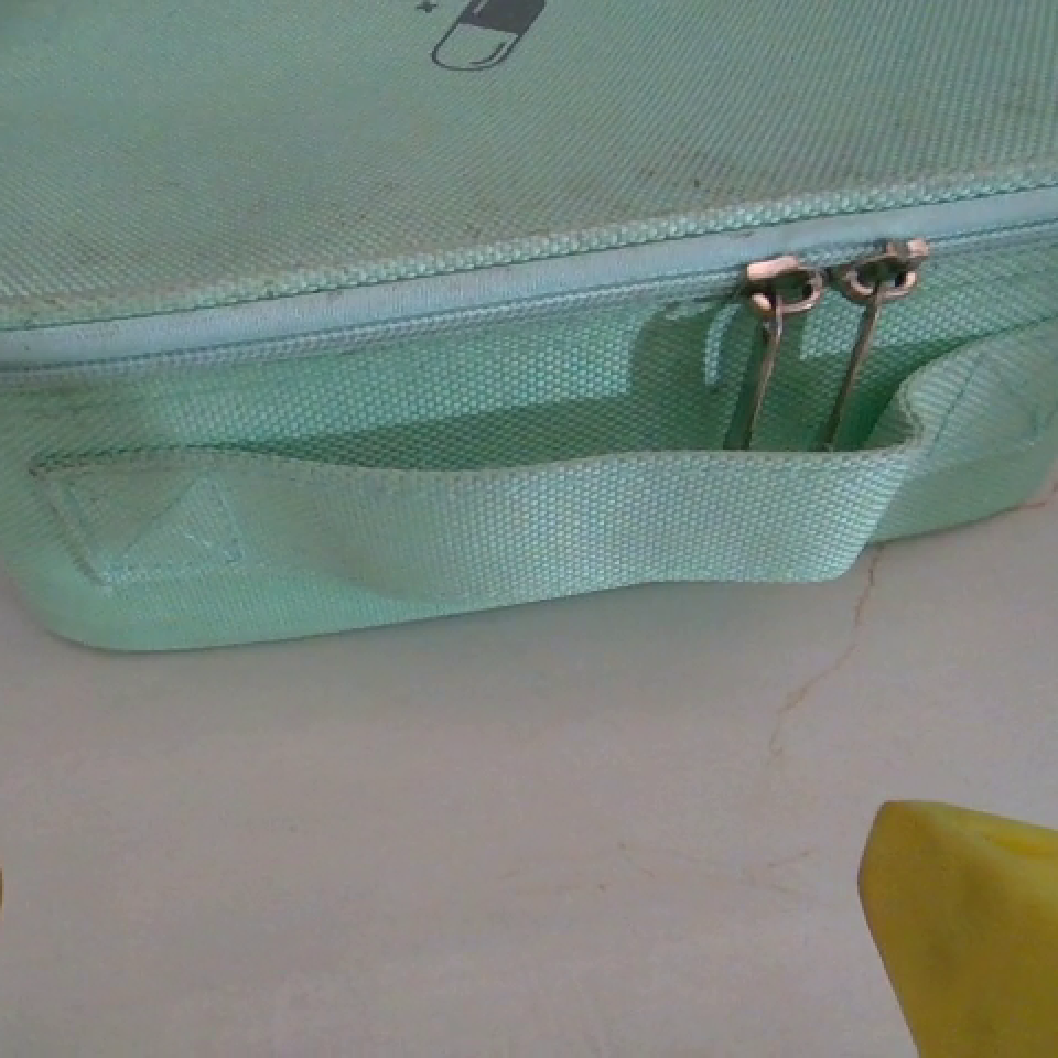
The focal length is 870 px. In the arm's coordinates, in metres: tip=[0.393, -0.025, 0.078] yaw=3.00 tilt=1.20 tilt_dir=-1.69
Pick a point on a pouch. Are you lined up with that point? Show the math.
Pouch: at (433, 331)
Going straight down, the gripper lands at: (453, 1008)
Offset right in the picture ≈ 0.003 m
Offset up in the picture ≈ 0.069 m
Picture right, in the arm's axes = (cos(yaw), sin(yaw)) = (cos(3.00), sin(3.00)) = (-0.990, 0.141)
Picture up, in the arm's axes = (-sin(yaw), cos(yaw)) = (-0.141, -0.990)
Move = offset right × picture right + offset up × picture up = 0.003 × (-0.990, 0.141) + 0.069 × (-0.141, -0.990) = (-0.013, -0.068) m
Target = tip + move = (0.393, -0.025) + (-0.013, -0.068) = (0.380, -0.093) m
Distance to move = √((-0.013)² + (-0.068)²) = 0.069 m
Lined up (within 0.02 m)? 0.069 ≥ 0.02, so no
